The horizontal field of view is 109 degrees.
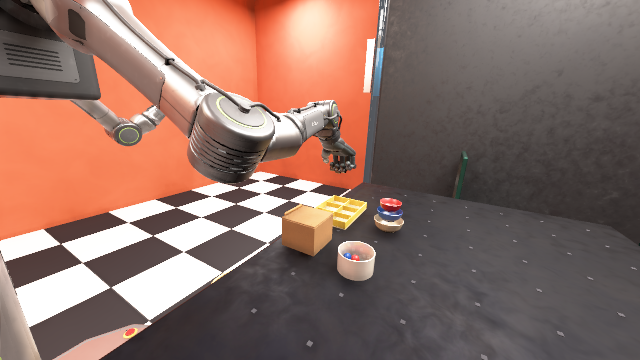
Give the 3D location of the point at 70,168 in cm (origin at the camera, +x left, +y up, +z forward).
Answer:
(256.1, 11.8, 235.9)

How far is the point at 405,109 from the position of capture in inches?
79.31

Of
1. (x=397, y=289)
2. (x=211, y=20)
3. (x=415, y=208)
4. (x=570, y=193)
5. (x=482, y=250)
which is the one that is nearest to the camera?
(x=397, y=289)

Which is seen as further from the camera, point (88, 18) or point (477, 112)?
point (477, 112)

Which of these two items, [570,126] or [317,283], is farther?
[570,126]

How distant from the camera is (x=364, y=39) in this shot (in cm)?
322.1

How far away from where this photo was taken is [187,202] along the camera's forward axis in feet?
9.99

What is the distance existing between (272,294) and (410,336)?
1.070 ft

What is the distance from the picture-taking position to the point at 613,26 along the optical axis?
135.9 cm

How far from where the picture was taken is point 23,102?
2.04 meters

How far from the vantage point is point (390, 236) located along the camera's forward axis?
881 millimetres

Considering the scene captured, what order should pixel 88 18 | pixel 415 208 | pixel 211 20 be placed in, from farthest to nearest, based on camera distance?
1. pixel 211 20
2. pixel 415 208
3. pixel 88 18

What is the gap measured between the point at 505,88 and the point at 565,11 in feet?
1.62

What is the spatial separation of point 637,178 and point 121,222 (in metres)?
4.26

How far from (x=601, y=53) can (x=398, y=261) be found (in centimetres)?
191.8

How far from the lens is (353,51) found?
3331 mm

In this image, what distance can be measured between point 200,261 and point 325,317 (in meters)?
1.71

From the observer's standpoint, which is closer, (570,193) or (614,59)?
(614,59)

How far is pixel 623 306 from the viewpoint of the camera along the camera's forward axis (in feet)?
1.91

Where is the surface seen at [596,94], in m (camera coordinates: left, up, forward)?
(-1.744, 0.539, 1.450)

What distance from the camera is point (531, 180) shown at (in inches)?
66.87

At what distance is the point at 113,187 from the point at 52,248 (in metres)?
0.89

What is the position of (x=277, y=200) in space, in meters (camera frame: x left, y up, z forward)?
(0.598, -0.289, 3.235)
